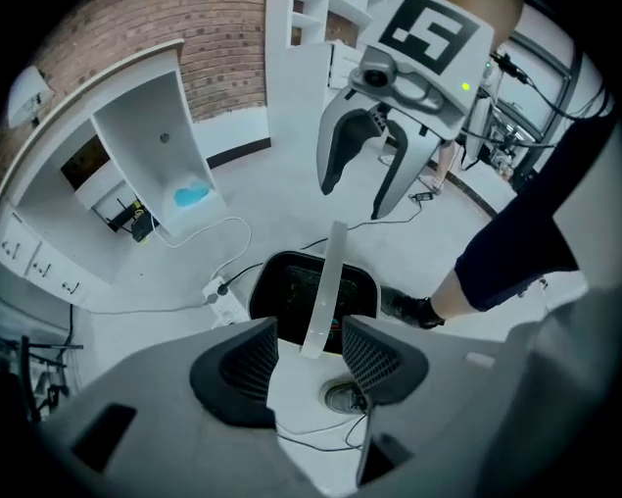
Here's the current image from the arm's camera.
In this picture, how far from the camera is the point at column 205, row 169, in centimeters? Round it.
I'd say 53 centimeters.
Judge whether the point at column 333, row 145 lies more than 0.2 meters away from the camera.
no
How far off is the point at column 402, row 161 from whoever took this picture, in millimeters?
I'd estimate 102 millimeters.
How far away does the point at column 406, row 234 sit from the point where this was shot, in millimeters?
690 millimeters, roughly.
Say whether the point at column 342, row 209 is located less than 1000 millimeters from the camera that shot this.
yes
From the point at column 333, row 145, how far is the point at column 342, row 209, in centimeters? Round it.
It's about 65 centimeters.
